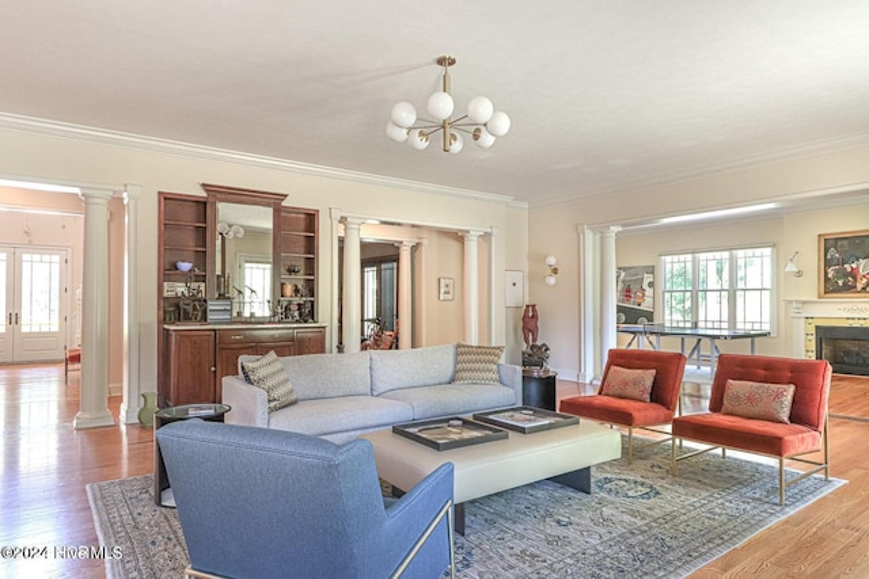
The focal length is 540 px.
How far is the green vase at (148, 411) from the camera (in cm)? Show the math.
Endpoints: (151, 391), (145, 426)
True size ≈ 33.1 cm
Size in pixels = √((151 − 145)² + (426 − 391)²) = 36 px
Distance = focal length × true size ÷ size in pixels = 540 × 33.1 ÷ 36 = 496.5 cm
